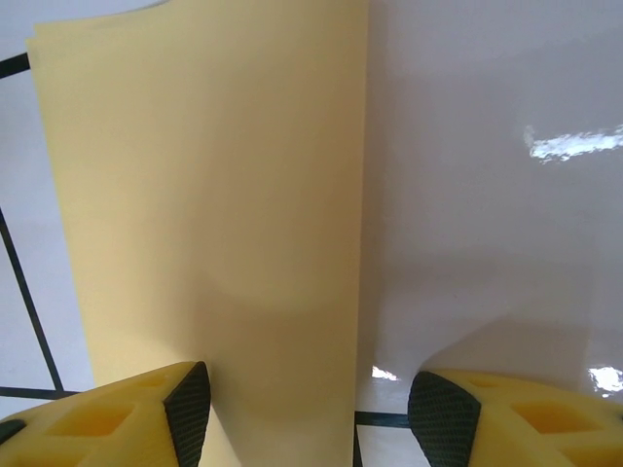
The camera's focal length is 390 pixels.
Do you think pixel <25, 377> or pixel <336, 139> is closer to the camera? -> pixel <336, 139>
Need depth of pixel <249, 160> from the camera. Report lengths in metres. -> 0.075
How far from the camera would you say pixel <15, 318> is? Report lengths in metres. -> 0.115
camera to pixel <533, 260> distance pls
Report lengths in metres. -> 0.068
